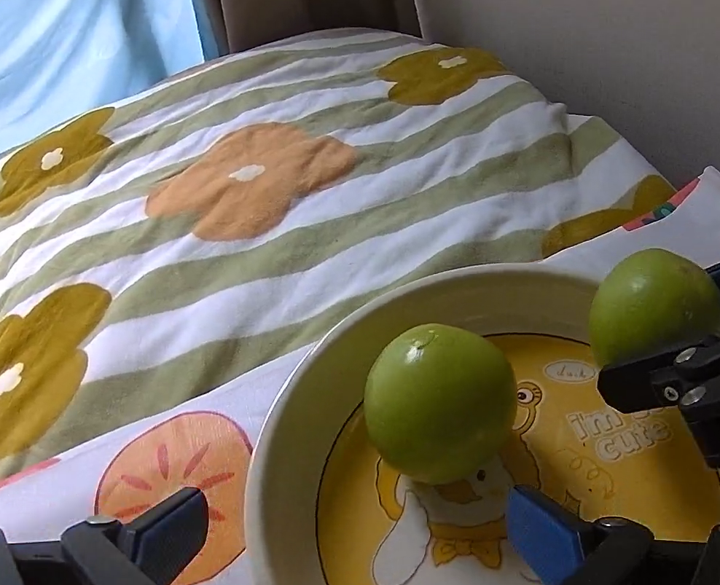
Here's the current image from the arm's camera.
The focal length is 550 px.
The striped flower quilt at <192, 209> and the cream bowl at <286, 420>: distance?
A. 55.1cm B. 29.5cm
Answer: A. 55.1cm
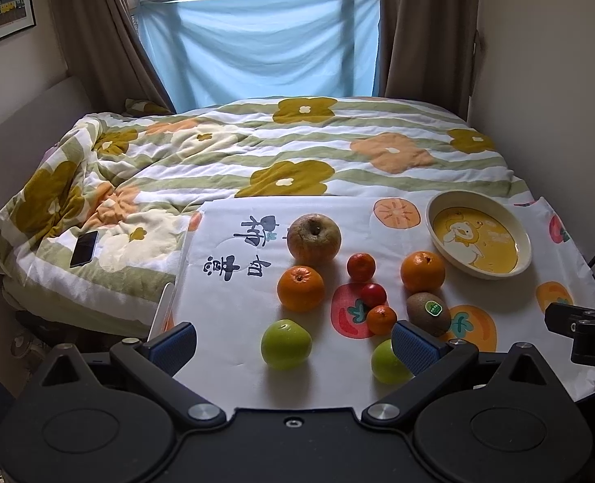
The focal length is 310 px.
The green apple at <286, 344> and the spot at pixel <364, 268>: distance?
A. 21.2cm B. 15.1cm
Answer: B. 15.1cm
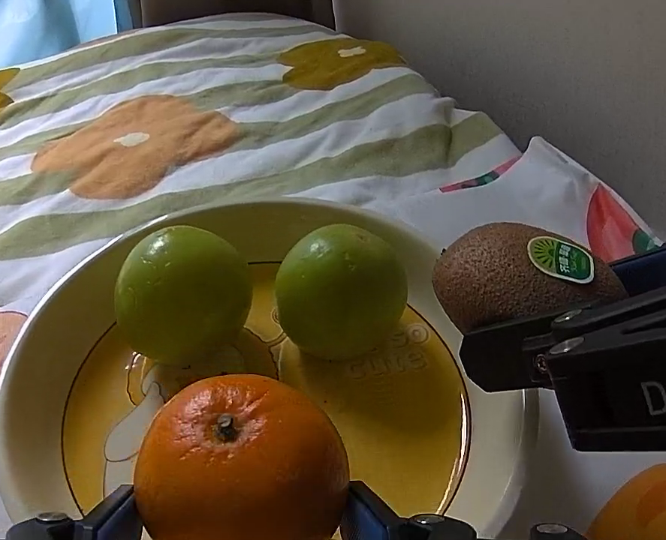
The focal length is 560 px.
The spot at pixel <119, 437> and the kiwi at <515, 277>: distance?
A. 15.4cm B. 9.1cm
Answer: A. 15.4cm
